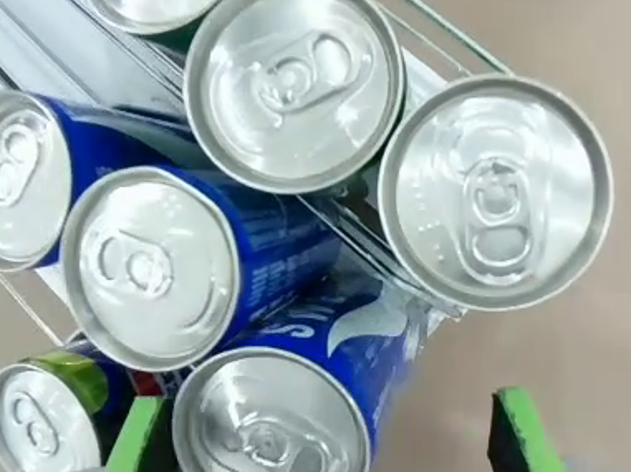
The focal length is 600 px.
Operator: Which is farther out, the spot at pixel (47, 341) or the spot at pixel (305, 338)?
Robot: the spot at pixel (47, 341)
Operator: Is the camera more than 20 centimetres away from the spot at pixel (472, 186)? Yes or no?
Robot: no
Operator: Roughly how far is the spot at pixel (509, 431) from the spot at pixel (47, 341) in the actual scene?
Robot: approx. 28.3 centimetres
Operator: Is the spot at pixel (330, 327) less than 10 centimetres out from the lens? Yes or no?
Robot: no
Operator: So how far away from us is the spot at pixel (509, 431) in this picture?
Robot: approx. 12.6 centimetres
Operator: Can you measure the spot at pixel (472, 186) to the spot at pixel (305, 338)?
Robot: approx. 5.6 centimetres
